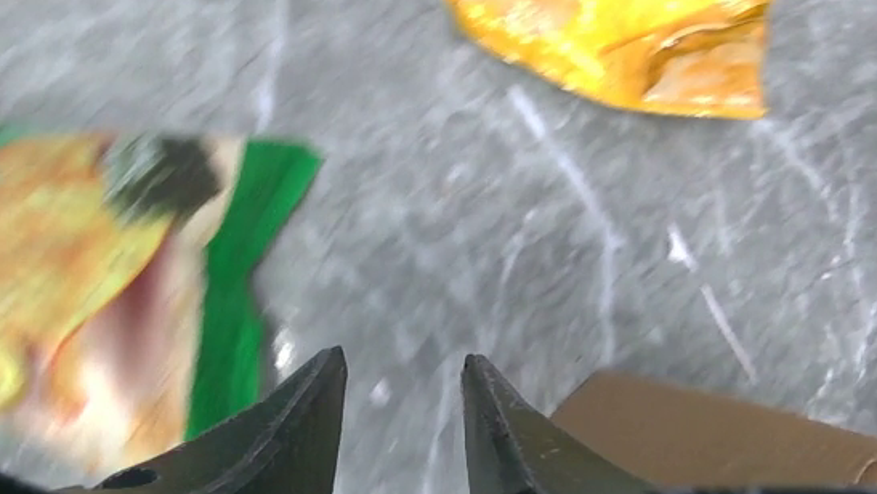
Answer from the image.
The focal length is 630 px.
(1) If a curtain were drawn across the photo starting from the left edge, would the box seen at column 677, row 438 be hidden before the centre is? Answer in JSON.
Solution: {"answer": "no"}
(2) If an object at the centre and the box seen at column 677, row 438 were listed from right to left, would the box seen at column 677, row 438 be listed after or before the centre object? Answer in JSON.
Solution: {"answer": "before"}
